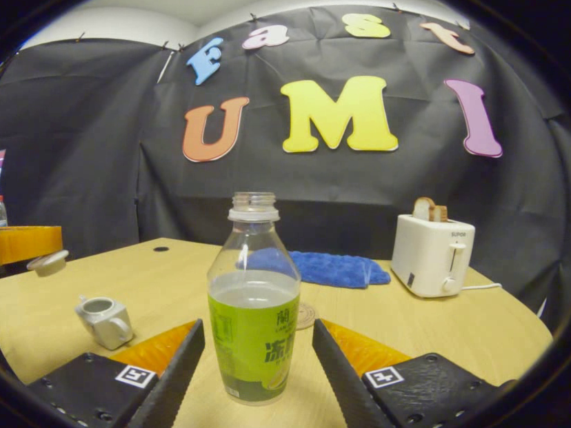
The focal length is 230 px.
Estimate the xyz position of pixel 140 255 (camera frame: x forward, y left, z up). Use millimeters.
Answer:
(613, 483, -152)

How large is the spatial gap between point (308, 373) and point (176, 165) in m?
0.989

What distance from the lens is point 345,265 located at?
531mm

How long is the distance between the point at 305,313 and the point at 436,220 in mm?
352

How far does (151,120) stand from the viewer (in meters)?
1.008

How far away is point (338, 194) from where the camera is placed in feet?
2.089

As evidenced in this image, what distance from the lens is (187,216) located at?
0.861 m

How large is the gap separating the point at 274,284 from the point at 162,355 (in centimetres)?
7.9

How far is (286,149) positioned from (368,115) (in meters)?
0.302

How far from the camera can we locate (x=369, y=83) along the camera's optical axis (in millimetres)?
593

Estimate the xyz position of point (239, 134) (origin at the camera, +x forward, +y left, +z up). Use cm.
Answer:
(77.9, 16.7, 34.7)

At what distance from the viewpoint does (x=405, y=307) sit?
0.335m

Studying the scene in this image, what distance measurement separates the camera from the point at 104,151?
826mm

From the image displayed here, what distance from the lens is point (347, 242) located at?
2.132 feet

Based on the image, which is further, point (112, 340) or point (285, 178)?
point (285, 178)

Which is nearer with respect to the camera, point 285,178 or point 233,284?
point 233,284

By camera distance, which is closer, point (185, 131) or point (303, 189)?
point (303, 189)

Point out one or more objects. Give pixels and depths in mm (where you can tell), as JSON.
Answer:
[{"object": "blue cloth", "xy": [336, 268], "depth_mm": 514}, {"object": "capless clear water bottle", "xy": [253, 303]}, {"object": "small grey-white teapot", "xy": [104, 321], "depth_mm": 162}, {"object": "white toaster", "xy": [432, 255], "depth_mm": 343}]
